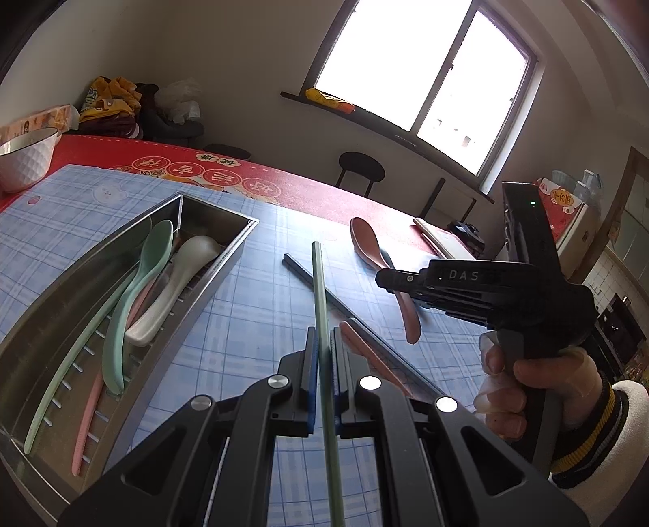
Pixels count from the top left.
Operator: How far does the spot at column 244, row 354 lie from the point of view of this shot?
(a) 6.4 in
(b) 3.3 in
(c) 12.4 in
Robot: a
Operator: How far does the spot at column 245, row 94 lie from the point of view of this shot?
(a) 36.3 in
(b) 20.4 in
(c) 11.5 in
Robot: a
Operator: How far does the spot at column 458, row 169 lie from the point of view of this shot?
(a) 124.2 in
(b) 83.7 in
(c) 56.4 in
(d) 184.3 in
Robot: c
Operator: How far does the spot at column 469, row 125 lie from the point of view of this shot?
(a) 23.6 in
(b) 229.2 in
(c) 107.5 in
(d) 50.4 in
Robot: d
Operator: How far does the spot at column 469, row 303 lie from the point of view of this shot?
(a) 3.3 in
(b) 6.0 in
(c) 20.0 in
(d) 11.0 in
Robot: b
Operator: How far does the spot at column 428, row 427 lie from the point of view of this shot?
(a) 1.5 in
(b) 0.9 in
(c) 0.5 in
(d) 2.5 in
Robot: d
